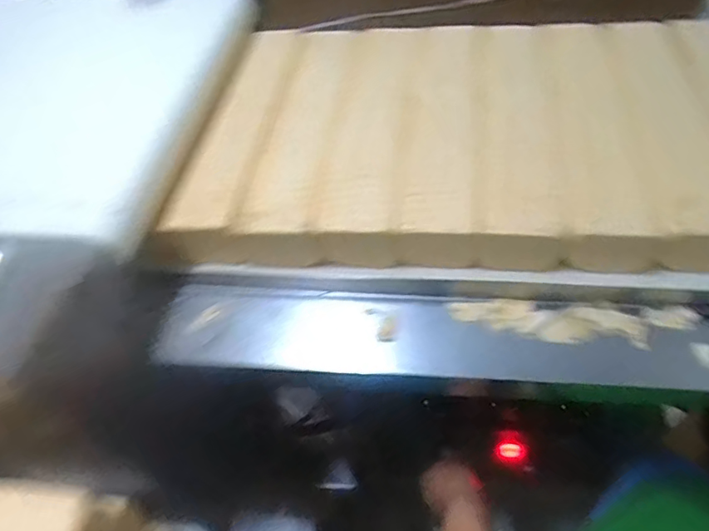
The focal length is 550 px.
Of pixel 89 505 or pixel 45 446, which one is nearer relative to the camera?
pixel 89 505

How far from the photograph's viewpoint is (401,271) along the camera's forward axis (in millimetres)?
520

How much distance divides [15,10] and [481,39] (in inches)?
24.27

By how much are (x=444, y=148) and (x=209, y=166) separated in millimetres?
240

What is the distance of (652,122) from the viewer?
538 millimetres

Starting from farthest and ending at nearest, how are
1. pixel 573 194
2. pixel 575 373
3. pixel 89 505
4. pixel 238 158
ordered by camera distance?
pixel 238 158 → pixel 573 194 → pixel 575 373 → pixel 89 505

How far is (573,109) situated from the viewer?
555mm

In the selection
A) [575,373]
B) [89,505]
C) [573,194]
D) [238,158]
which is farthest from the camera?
[238,158]

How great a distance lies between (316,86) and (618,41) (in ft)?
1.178

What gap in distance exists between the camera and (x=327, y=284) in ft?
1.718

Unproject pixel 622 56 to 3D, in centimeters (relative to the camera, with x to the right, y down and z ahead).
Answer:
(30.8, -24.1, 59.6)

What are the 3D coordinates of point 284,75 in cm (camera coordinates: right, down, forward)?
(-8.3, -23.0, 66.2)

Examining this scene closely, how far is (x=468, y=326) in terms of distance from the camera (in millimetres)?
480

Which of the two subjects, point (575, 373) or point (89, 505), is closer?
point (89, 505)

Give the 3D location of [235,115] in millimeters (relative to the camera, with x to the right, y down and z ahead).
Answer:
(-131, -168, 621)

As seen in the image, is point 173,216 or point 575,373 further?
point 173,216

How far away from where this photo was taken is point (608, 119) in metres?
0.547

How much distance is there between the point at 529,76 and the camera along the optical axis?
59.7 cm

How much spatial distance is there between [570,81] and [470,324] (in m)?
0.304

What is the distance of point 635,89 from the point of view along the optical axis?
1.868ft

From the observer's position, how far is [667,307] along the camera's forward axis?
449 millimetres

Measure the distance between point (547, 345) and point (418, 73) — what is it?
354 millimetres

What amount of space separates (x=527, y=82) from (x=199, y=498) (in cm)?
85.4
